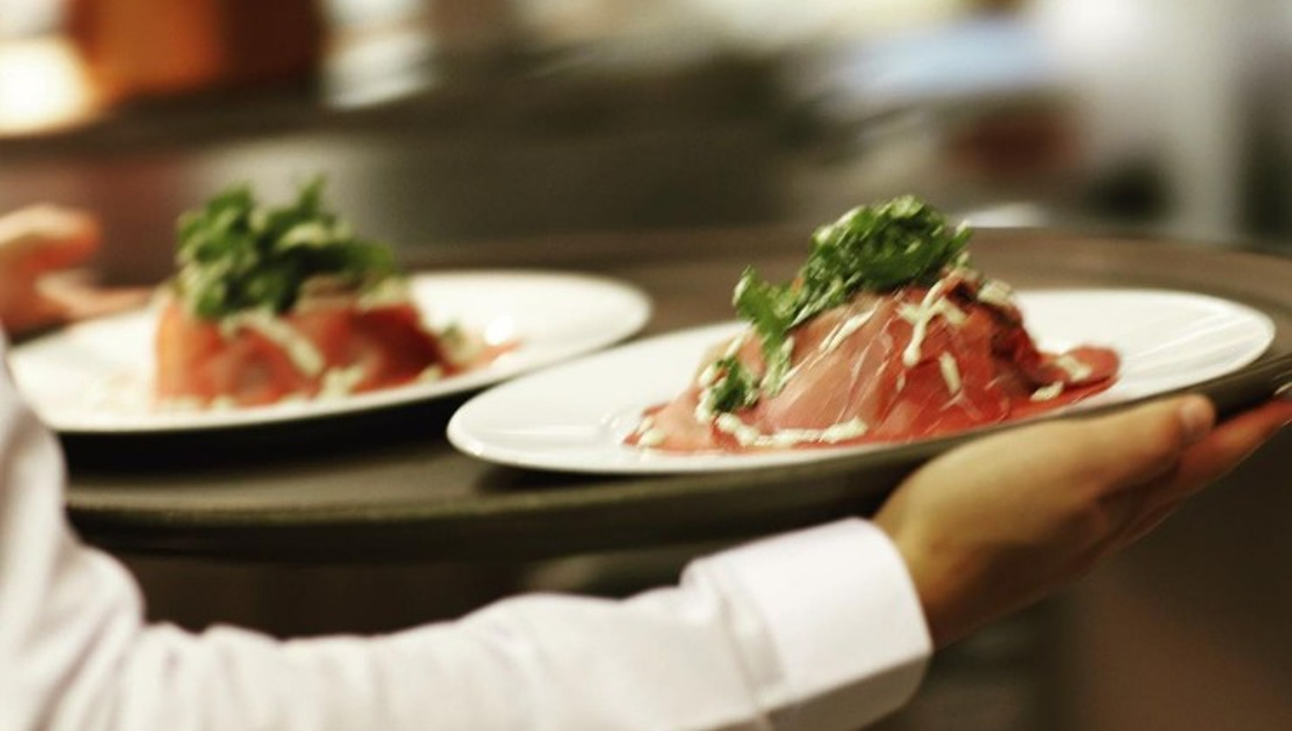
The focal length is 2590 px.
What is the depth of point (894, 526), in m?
0.72
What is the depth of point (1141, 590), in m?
0.89
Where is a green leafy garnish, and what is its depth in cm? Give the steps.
Position in the image: (843, 275)
Opposite edges: (716, 406), (939, 213)
Apparent size = sqrt((939 - 716)^2 + (406 - 213)^2) = 295 px
True size ≈ 9.4 cm
Distance = focal length * true size / apparent size = 2590 * 9.4 / 295 = 82.5 cm
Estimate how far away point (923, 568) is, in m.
0.72
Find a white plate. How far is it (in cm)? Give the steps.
Position in the image: (666, 366)
Opposite edges: (450, 435), (1271, 324)
Apparent size = sqrt((1271 - 450)^2 + (435 - 324)^2) = 828 px
True size ≈ 27.1 cm
Distance = focal length * true size / apparent size = 2590 * 27.1 / 828 = 84.8 cm
